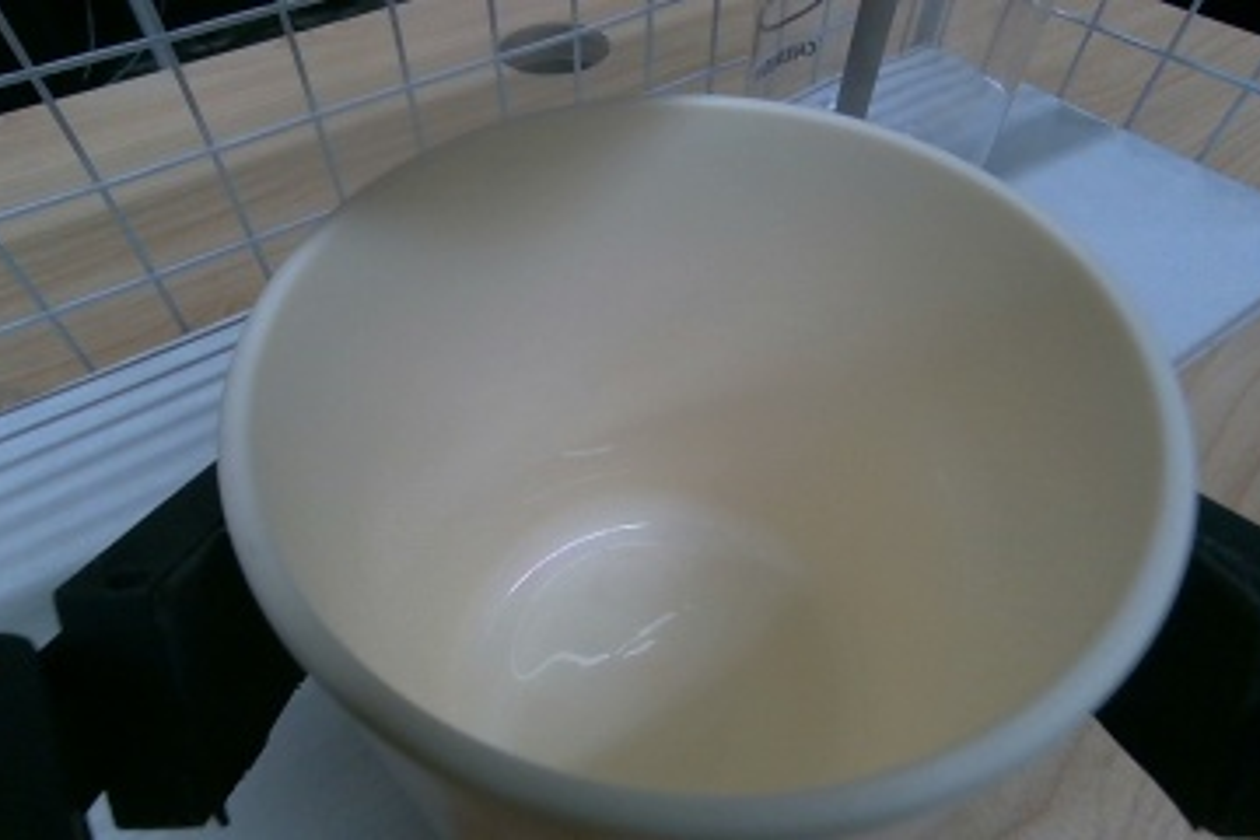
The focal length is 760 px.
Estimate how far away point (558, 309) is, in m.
0.11
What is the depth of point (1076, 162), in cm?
24.1
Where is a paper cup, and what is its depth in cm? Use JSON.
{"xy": [705, 474], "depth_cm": 13.4}
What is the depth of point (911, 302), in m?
0.10
